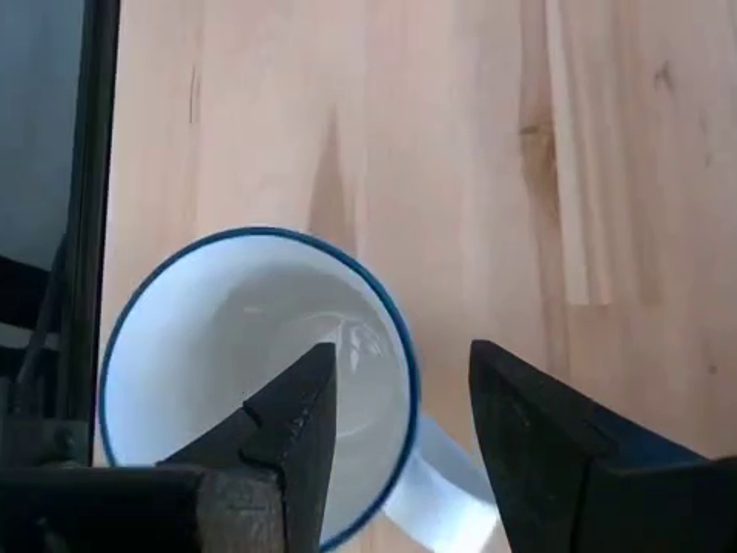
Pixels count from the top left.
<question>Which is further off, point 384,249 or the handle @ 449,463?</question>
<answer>Point 384,249.</answer>
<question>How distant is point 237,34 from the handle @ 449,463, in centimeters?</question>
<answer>approx 23.8 cm</answer>
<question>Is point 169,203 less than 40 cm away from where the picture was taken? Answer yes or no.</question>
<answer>Yes.</answer>
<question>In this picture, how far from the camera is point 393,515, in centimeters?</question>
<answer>It's about 12.6 cm away.</answer>
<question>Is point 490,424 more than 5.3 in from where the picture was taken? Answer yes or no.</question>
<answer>No.</answer>
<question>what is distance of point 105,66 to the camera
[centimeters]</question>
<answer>The camera is 27.0 cm from point 105,66.</answer>
